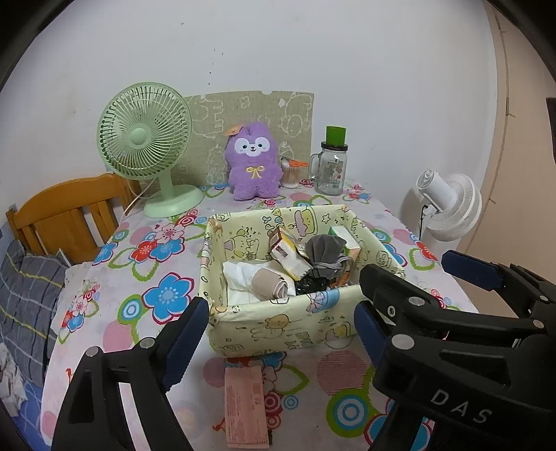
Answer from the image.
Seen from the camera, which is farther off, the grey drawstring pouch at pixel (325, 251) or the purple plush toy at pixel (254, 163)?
purple plush toy
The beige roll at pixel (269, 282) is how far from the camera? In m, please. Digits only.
0.224
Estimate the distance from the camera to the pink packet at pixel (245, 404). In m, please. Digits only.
0.161
